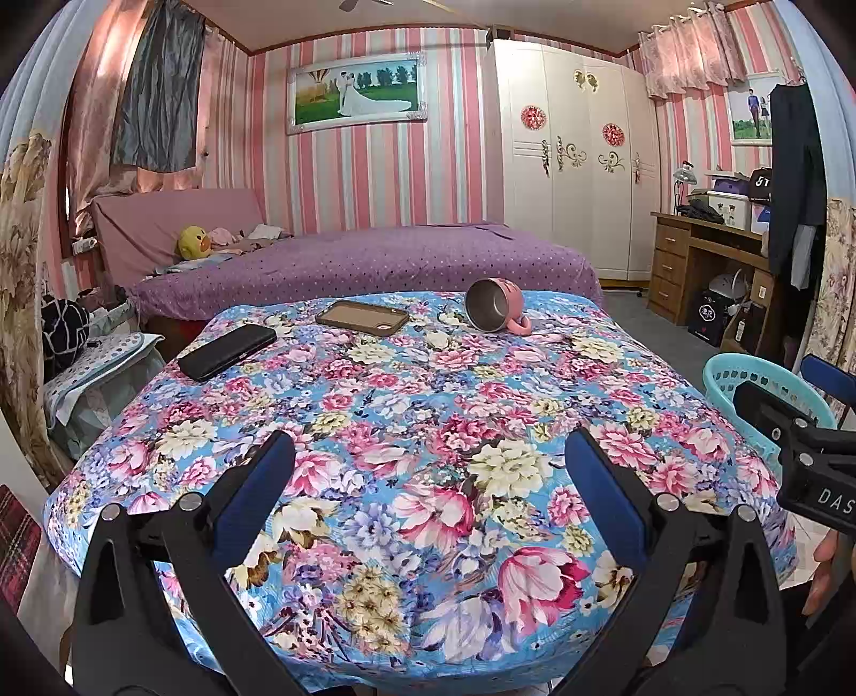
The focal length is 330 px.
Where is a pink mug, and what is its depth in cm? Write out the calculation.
Location: (494, 312)
Opposite edges: (465, 302), (523, 308)
Size in pixels = √((523 − 465)² + (308 − 302)²) = 58 px
True size ≈ 8.9 cm
Distance from the camera = focal length × true size / size in pixels = 330 × 8.9 / 58 = 50.6 cm
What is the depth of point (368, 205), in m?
2.85
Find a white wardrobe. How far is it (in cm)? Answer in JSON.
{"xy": [578, 160], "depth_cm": 217.9}
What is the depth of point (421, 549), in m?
0.17
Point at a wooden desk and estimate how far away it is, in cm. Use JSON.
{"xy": [705, 267], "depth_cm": 158.7}
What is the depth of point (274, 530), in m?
0.18
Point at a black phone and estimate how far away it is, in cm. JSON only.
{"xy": [228, 351], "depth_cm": 40.5}
